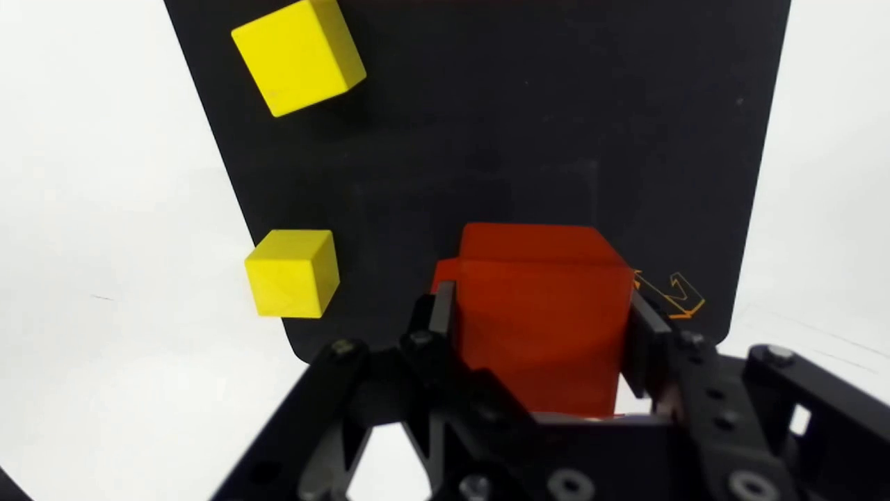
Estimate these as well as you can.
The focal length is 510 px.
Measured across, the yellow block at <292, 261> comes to 66 mm.
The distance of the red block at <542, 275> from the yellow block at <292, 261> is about 230 mm.
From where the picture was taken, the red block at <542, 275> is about 151 mm away.
